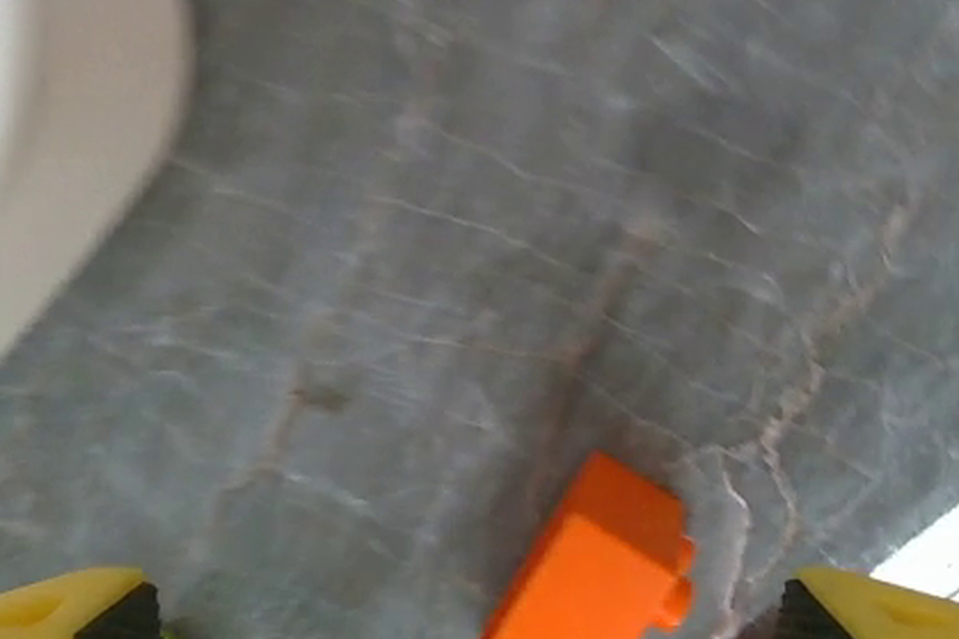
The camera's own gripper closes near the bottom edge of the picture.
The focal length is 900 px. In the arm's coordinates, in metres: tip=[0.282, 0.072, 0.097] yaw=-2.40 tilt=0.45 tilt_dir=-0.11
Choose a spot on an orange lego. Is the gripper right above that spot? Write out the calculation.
Orange lego: at (603, 576)
Spot straight below the gripper: (593, 408)
Gap right in the image: about 0.007 m
Gap up in the image: about -0.019 m
Image right, in the arm's axes = (cos(yaw), sin(yaw)) = (cos(-2.40), sin(-2.40)) = (-0.737, -0.675)
Image up, in the arm's axes = (-sin(yaw), cos(yaw)) = (0.675, -0.737)
Move = gap right * image right + gap up * image up = 0.007 * (-0.737, -0.675) + (-0.019) * (0.675, -0.737) = (-0.018, 0.009) m
Target = tip + move = (0.282, 0.072) + (-0.018, 0.009) = (0.264, 0.081) m
Length of the move = sqrt((-0.018)^2 + 0.009^2) = 0.02012 m
Lined up (within 0.02 m)? 0.02012 >= 0.02, so no
